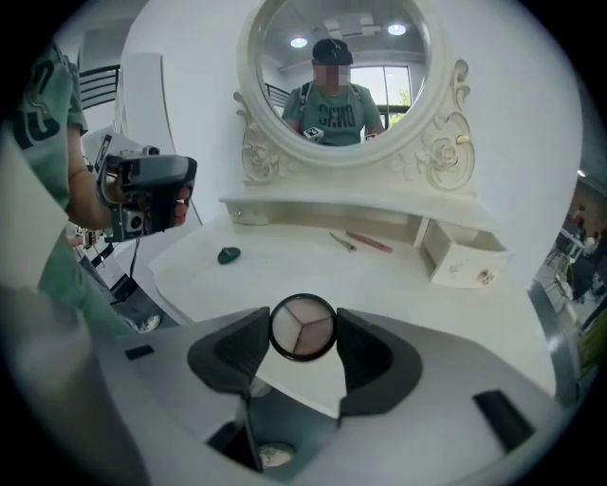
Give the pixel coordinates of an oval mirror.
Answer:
[333,77]

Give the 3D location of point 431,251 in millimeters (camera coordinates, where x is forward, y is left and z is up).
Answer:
(225, -251, -20)

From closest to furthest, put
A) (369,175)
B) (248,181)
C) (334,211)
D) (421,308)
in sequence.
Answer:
(421,308) → (369,175) → (334,211) → (248,181)

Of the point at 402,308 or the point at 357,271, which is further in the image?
the point at 357,271

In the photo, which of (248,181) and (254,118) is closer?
(254,118)

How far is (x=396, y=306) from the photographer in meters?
0.176

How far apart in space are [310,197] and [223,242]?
0.270m

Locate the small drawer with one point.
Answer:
[461, 259]

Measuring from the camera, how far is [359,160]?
1.006ft

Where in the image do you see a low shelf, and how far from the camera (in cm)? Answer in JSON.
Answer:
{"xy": [360, 203], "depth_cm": 26.4}

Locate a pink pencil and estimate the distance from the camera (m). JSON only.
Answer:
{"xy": [368, 241], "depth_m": 0.297}

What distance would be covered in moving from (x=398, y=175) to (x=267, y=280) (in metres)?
0.376

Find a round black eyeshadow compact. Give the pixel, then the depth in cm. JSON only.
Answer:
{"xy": [303, 327], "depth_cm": 9.7}

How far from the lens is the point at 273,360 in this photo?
0.141 metres

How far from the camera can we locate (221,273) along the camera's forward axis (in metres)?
0.273

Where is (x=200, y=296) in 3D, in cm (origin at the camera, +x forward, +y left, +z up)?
(22.7, 19.4, -10.6)

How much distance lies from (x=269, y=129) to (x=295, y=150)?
10.3cm

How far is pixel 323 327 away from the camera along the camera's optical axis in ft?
0.320

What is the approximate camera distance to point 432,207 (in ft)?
0.715

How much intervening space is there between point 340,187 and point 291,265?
24.6cm

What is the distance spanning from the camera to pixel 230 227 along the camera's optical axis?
44.6cm

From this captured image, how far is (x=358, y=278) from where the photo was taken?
0.229m
